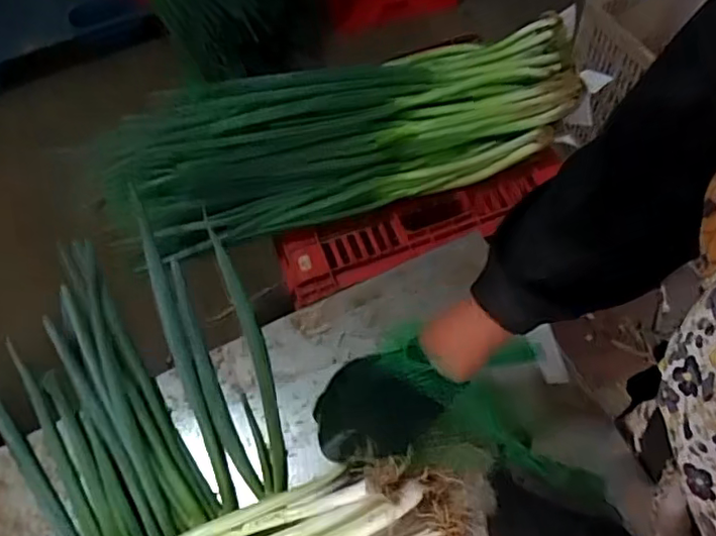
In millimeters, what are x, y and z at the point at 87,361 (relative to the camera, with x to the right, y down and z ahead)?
(-280, 98, 639)

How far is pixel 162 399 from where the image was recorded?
0.61m

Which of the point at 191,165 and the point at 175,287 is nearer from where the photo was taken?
the point at 175,287

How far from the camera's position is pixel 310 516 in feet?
1.67

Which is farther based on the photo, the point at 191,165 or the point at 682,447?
the point at 191,165

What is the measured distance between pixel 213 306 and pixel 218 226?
0.71m

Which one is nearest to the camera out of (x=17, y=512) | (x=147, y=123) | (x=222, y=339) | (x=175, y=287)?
(x=17, y=512)

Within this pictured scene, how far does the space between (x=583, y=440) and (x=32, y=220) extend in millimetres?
1990

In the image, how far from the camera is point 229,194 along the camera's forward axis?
2.767ft

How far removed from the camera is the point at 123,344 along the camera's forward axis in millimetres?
645

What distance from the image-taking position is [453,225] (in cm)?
85.4

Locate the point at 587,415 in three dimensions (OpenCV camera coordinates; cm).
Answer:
(23.0, 14.8, 59.0)

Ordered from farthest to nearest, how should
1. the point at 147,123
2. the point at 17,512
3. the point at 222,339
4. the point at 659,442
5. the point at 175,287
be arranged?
the point at 222,339, the point at 147,123, the point at 175,287, the point at 17,512, the point at 659,442

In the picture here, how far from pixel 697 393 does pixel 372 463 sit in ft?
0.92

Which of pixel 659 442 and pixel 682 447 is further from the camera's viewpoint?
pixel 659 442

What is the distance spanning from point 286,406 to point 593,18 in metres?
1.28

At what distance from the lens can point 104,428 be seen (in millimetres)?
607

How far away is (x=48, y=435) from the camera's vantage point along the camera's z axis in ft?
2.01

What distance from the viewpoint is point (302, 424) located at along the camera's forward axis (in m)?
0.59

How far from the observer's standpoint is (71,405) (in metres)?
0.63

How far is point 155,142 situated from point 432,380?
0.51 metres

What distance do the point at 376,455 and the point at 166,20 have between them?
67.88 inches

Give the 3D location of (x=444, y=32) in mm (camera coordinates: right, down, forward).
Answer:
(301, -807, 2093)
